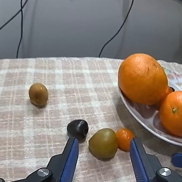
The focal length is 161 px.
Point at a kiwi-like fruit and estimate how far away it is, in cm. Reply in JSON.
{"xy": [38, 94], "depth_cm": 19.3}
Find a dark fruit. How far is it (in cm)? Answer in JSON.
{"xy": [77, 128], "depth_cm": 17.9}
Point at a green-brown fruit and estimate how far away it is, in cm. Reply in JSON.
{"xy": [103, 143], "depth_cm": 16.8}
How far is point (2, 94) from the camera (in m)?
0.20
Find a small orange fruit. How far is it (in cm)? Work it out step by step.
Pixel: (124, 138)
Edges: (119, 149), (126, 128)
Span in pixels = sqrt((126 - 119)^2 + (149 - 128)^2) = 22 px
Real span: about 2.8 cm
Distance = focal length * real span / span in pixels = 161 * 2.8 / 22 = 20.5 cm
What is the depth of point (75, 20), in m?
0.39
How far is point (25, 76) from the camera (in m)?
0.23
